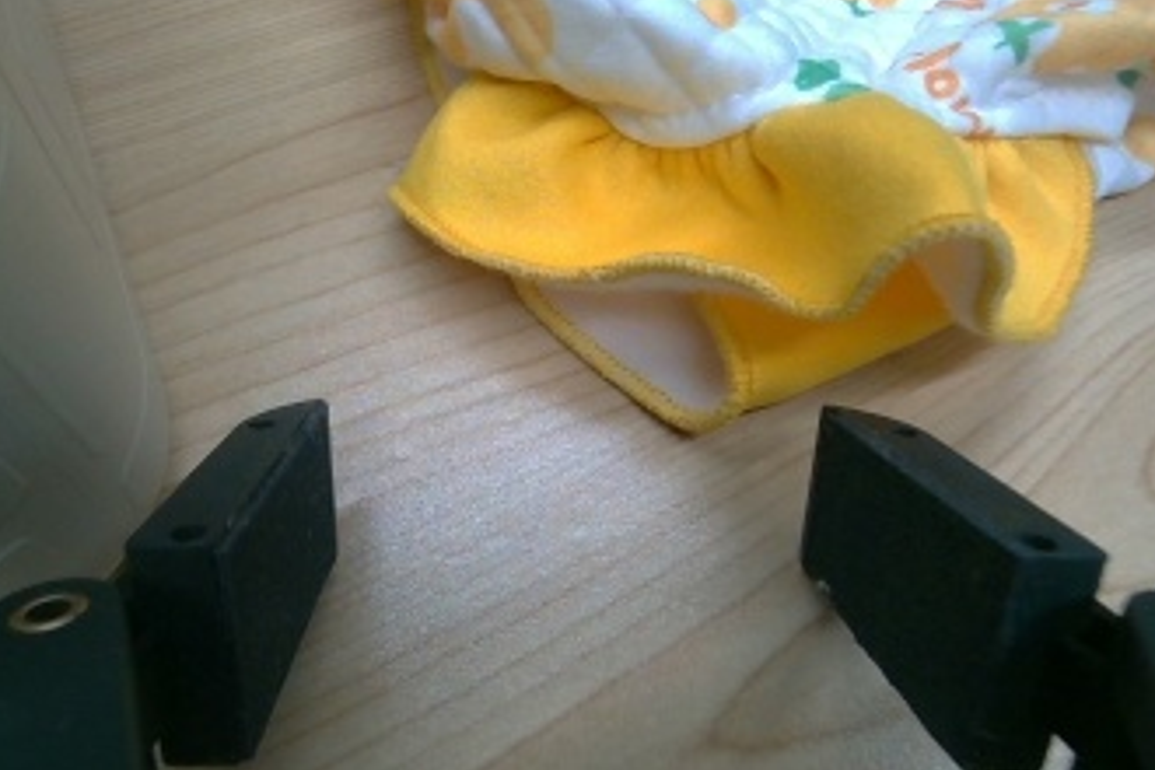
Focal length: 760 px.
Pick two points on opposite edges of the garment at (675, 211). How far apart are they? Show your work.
Real size ≈ 11.1 cm
Opposite edges: (404, 211), (1090, 211)
Size in the image = 1090 - 404 = 686 px
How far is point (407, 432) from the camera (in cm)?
11.5
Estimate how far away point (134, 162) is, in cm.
14.3
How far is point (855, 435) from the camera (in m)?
0.082
